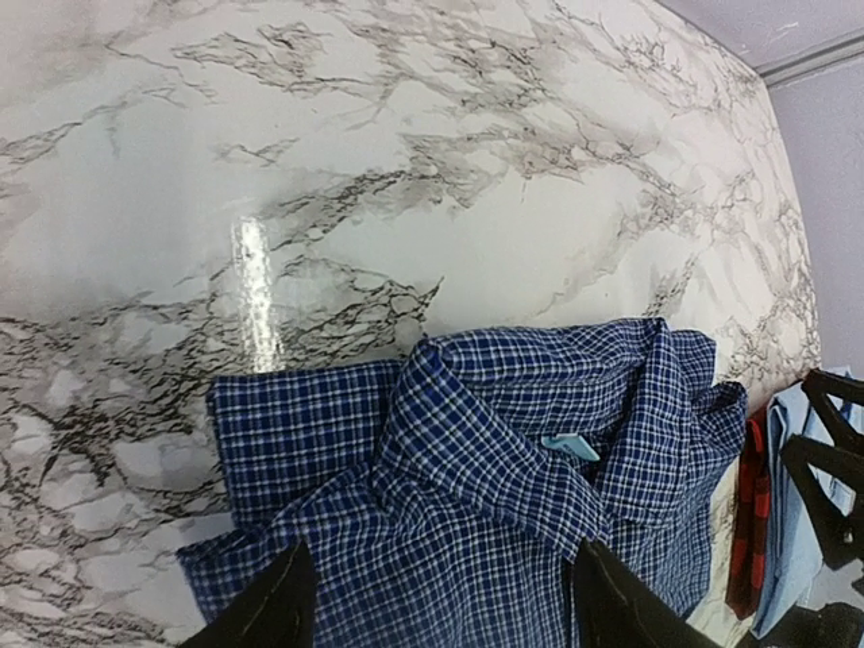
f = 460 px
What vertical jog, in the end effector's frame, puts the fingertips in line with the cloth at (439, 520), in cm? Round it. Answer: down 4
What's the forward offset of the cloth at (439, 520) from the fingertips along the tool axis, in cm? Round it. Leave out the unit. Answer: 5
